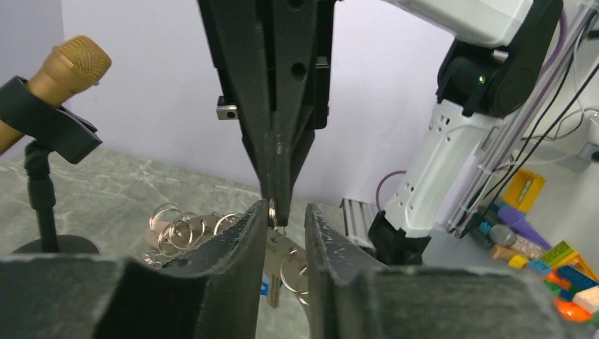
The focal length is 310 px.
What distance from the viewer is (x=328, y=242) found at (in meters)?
0.093

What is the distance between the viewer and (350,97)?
68.2 cm

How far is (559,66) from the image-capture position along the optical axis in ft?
1.953

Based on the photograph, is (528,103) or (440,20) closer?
(440,20)

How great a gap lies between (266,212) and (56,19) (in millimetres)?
761

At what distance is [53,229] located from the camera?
1.288 ft

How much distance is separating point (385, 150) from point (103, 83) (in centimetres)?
68.1

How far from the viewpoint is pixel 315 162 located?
76.0 cm

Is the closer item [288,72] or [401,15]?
[288,72]

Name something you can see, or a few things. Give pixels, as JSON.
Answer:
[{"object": "small metal key", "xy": [273, 276]}]

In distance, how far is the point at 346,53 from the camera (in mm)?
640

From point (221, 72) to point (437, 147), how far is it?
0.313 m

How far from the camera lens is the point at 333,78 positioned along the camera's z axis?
665 mm

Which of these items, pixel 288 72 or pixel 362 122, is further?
pixel 362 122

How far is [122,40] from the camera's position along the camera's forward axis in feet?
2.158

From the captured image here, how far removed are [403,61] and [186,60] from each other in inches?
18.52

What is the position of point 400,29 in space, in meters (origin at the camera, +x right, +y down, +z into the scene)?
(0.205, -0.288, 0.614)

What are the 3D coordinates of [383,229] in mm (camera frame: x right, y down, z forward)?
(132, 91, 474)
